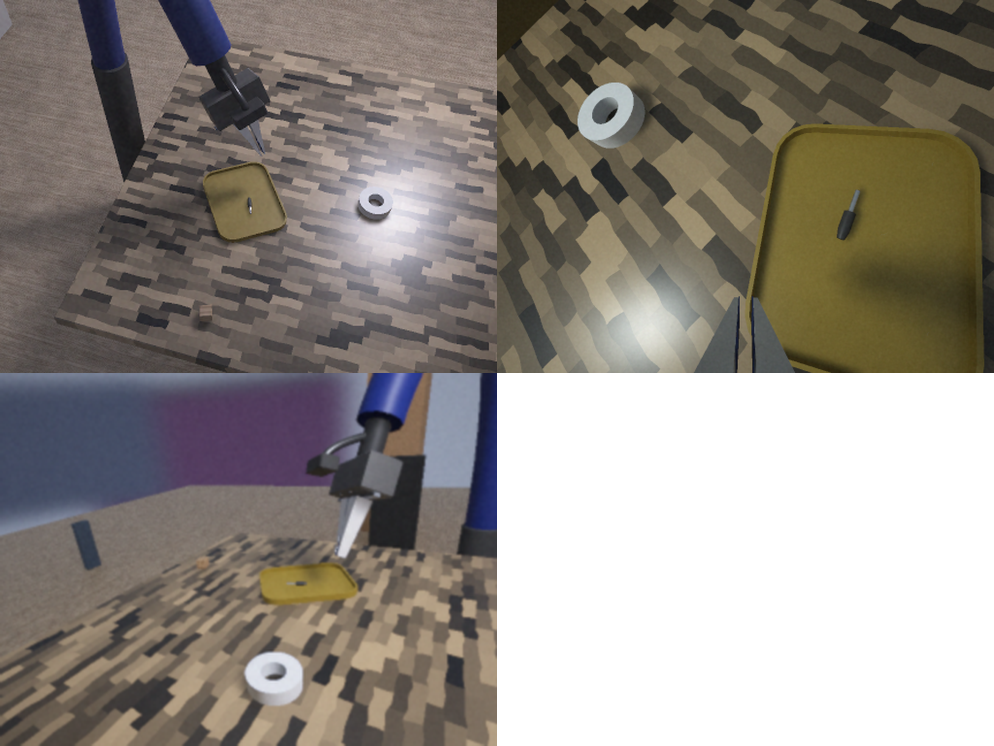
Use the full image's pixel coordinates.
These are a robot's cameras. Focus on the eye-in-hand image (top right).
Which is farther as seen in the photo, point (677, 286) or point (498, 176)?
point (498, 176)

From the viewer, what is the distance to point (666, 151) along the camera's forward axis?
26.6 cm

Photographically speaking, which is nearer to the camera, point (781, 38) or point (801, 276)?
point (801, 276)

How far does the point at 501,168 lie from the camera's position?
1.056ft

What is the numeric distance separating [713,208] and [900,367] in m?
0.169

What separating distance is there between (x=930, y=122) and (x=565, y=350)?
355 mm

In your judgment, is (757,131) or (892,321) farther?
(757,131)

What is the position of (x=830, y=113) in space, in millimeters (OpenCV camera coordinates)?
(74, -63, 232)

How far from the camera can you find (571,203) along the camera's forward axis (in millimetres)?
278

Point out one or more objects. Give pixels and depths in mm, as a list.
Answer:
- plug [847,217]: 192 mm
- tray [887,257]: 186 mm

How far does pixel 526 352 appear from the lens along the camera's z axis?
0.789 feet

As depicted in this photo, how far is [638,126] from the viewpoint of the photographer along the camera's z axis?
0.920 feet

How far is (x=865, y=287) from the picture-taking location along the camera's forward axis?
184mm

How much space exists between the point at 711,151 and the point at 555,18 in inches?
13.73

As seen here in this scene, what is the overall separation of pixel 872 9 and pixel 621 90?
10.18 inches

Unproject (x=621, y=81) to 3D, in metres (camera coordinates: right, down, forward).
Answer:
(-0.144, -0.123, 0.312)

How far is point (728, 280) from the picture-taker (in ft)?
0.698

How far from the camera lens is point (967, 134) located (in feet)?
0.651
